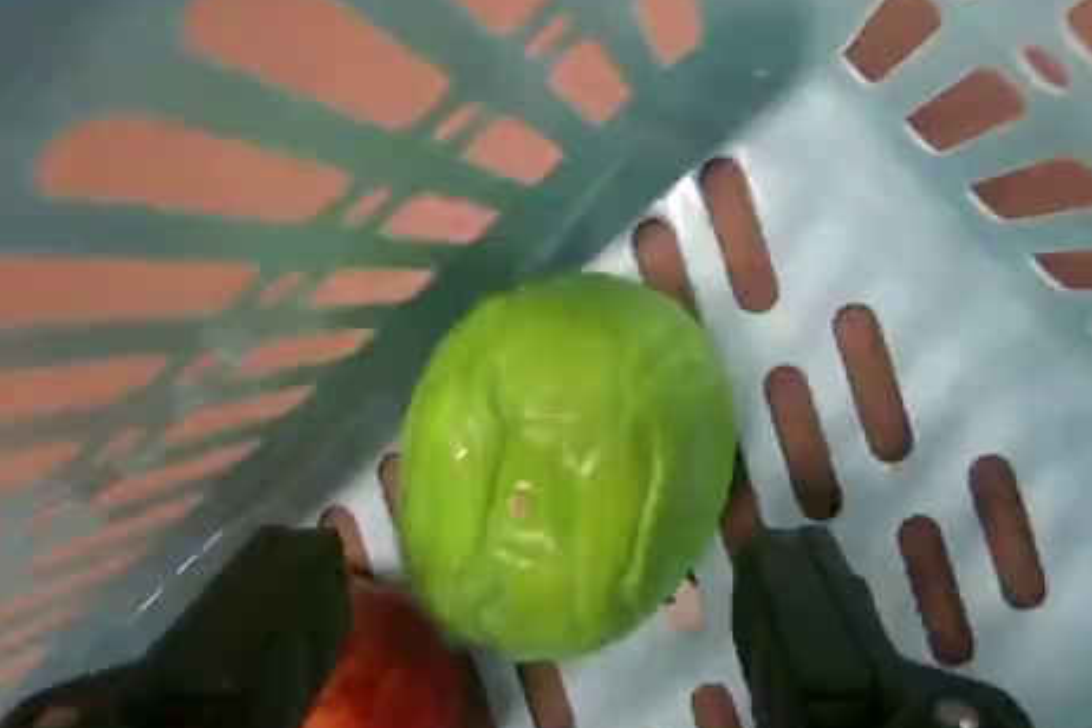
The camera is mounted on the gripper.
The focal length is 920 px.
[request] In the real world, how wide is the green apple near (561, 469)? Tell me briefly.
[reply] Probably around 6.7cm.
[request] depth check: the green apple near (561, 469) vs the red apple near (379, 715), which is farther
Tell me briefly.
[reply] Probably the red apple.
